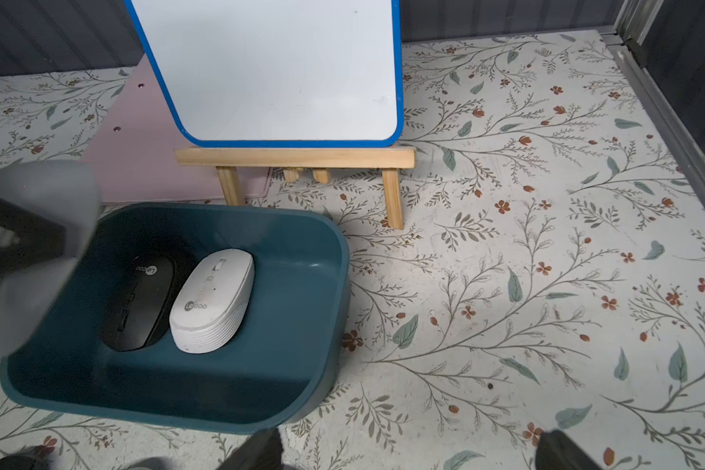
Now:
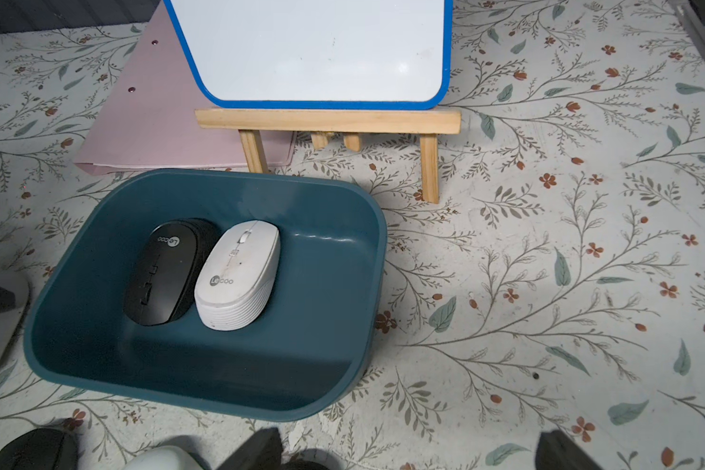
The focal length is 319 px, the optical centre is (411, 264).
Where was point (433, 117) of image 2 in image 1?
[390, 153]
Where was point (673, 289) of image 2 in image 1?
[613, 302]
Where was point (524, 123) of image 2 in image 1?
[481, 155]
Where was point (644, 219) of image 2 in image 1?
[587, 240]
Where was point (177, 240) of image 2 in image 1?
[154, 269]
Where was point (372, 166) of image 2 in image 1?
[342, 197]
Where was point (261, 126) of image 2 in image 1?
[235, 163]
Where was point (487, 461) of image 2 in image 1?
[445, 468]
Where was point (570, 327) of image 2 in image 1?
[521, 339]
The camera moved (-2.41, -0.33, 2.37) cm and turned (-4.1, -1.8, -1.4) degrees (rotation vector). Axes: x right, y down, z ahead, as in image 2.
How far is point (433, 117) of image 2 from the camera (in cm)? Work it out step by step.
Same point in image 1: (390, 153)
Lens distortion: small, but non-square pixels can throw off triangulation
Depth by eye: about 24.1 cm
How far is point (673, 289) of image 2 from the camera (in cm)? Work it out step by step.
Same point in image 1: (613, 302)
Lens distortion: small
Without the rotation = (613, 302) rotated by (4.1, 1.8, 1.4) degrees = (625, 285)
Disparity in x = 625 - 673 = -48 px
Pixels from centre = 625 - 411 = 214 px
Depth = (focal length * move right - pixels from centre * move ahead) / disparity = (319 * (-2.41) - 214 * 2.37) / (-48) = (-768.79 - 507.18) / (-48) = -1275.97 / (-48) = 26.6 cm
